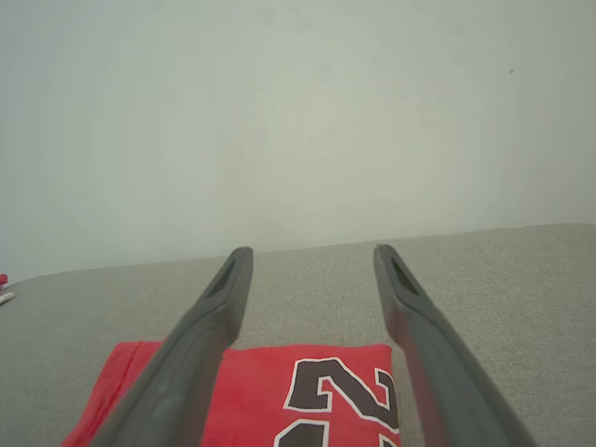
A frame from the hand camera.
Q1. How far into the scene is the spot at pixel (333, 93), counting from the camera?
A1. The spot at pixel (333, 93) is at a depth of 52.1 centimeters.

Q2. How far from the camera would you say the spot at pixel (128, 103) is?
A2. The camera is separated from the spot at pixel (128, 103) by 60.1 centimeters.

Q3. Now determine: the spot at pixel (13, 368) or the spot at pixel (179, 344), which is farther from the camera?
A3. Comparing the spot at pixel (179, 344) and the spot at pixel (13, 368), the more distant object is the spot at pixel (13, 368).

